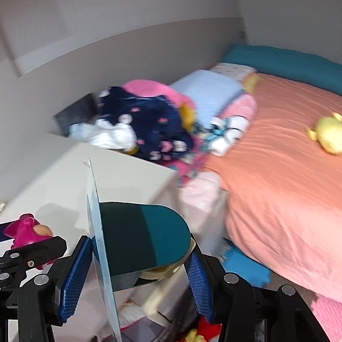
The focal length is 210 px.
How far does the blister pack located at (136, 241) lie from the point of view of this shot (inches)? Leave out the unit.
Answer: 4.0
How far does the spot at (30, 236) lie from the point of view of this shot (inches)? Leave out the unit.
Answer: 5.0
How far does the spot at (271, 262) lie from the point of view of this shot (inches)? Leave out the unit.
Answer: 27.7
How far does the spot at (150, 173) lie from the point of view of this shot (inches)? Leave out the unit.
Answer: 12.9
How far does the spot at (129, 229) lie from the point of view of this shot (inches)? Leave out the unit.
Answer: 4.2
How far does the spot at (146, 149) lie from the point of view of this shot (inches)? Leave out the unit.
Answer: 21.5
